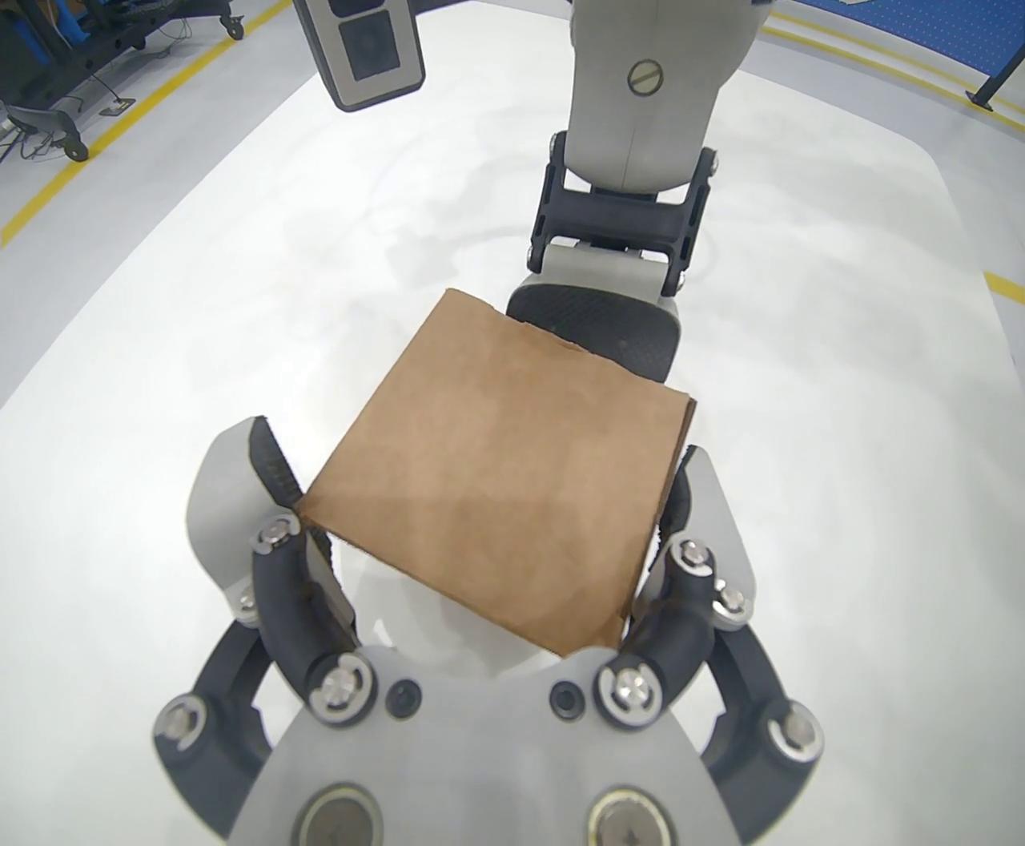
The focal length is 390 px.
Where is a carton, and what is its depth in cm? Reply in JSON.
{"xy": [497, 479], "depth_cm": 9.4}
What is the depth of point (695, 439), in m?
0.20
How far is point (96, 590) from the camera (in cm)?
14.8
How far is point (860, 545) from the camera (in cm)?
17.9
